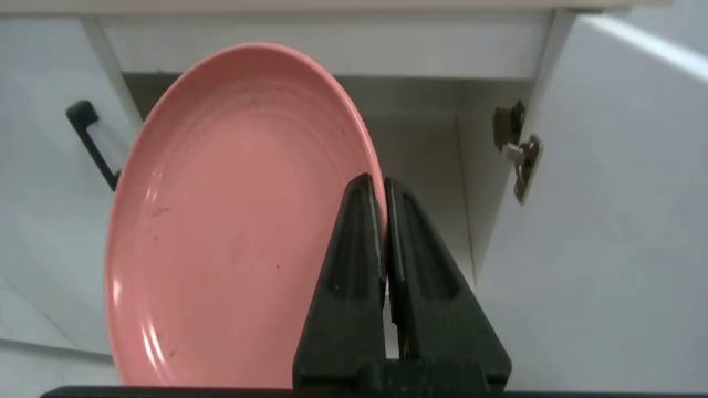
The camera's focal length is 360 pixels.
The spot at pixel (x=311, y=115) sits 15 cm from the camera.
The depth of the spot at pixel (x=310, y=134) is 15 cm.
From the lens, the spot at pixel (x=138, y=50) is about 31 cm away.
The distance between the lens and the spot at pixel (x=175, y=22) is 29 cm.
